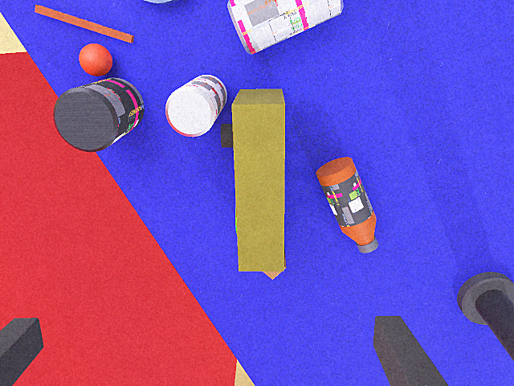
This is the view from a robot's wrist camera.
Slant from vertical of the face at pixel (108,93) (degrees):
0
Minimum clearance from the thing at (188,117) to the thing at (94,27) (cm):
9
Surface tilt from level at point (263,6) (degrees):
17
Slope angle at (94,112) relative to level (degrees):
0
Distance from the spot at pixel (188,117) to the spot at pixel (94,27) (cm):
21
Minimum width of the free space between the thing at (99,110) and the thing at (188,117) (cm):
6
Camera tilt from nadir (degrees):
22
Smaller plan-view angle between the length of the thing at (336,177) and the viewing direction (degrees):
30
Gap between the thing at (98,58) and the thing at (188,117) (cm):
10
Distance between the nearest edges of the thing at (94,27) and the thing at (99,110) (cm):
5
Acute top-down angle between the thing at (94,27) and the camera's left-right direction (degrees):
17
